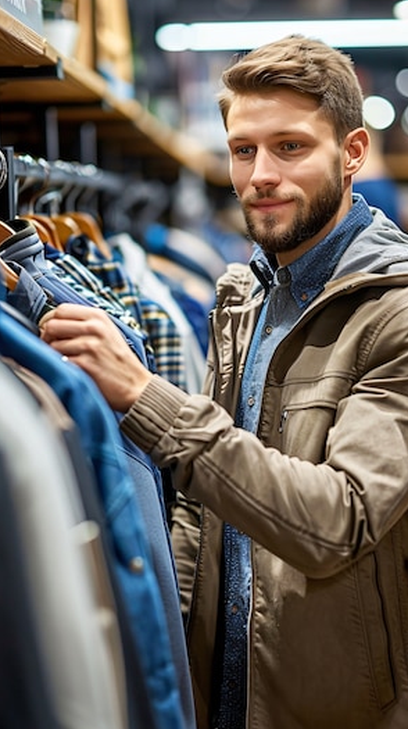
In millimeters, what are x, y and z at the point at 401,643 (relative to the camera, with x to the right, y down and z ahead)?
(304, 428, 1593)

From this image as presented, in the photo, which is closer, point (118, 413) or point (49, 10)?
point (118, 413)

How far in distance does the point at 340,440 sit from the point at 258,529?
0.62 feet

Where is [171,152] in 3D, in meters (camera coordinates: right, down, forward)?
(-0.14, -0.90, 4.37)

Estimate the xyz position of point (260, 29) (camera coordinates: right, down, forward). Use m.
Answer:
(0.28, -1.67, 5.14)

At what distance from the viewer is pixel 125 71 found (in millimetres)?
3833

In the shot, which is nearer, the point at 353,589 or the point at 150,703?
the point at 150,703

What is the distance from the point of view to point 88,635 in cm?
87

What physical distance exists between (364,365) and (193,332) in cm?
142

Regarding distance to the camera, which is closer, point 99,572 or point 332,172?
point 99,572

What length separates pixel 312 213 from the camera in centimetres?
169

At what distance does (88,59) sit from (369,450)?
6.18 ft

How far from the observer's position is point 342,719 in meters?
1.61

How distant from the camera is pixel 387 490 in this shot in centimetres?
144

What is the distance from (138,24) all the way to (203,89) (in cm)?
251

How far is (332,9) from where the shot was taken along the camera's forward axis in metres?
8.17

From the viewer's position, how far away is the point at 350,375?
1.58m

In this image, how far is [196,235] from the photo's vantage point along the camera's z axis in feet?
17.7

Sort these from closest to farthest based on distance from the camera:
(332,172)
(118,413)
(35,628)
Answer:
(35,628), (118,413), (332,172)

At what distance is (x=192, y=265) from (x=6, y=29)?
7.55 ft

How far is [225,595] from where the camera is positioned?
1.81 meters

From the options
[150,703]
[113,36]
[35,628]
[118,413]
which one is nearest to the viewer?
[35,628]

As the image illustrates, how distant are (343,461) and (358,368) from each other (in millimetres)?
189
